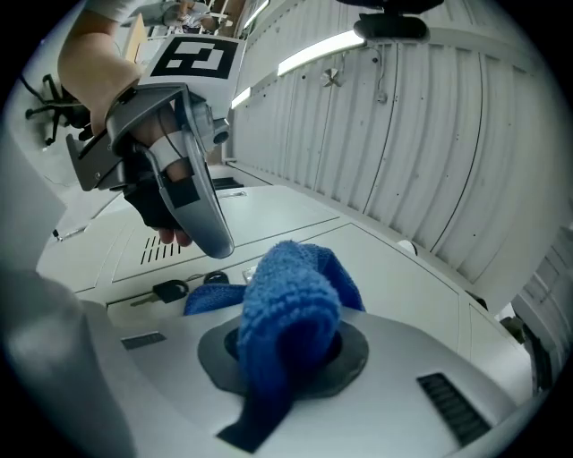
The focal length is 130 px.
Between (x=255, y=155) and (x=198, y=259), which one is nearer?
(x=198, y=259)

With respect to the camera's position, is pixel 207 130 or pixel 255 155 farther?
pixel 255 155

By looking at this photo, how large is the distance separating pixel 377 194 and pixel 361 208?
223 millimetres

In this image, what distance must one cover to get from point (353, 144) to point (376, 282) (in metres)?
1.48

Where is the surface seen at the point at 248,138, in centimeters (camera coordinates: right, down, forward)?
(-102.3, -236.8, 306.8)

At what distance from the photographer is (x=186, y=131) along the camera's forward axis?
62mm

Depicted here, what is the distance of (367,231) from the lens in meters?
0.27

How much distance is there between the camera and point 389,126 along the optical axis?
839mm

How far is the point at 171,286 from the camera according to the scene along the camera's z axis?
11.0 cm

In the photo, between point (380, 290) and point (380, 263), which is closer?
point (380, 290)

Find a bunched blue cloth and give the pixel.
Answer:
(288, 309)

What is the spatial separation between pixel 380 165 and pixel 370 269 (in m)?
1.28

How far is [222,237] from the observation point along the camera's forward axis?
0.10 m

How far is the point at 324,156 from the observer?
1488mm

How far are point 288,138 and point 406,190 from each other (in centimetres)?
178.6

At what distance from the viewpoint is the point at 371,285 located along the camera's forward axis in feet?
0.48

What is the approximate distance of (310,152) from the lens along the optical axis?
1649 millimetres

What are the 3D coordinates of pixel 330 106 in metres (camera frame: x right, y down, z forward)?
(0.496, -1.406, 1.203)

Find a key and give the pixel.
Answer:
[165, 291]
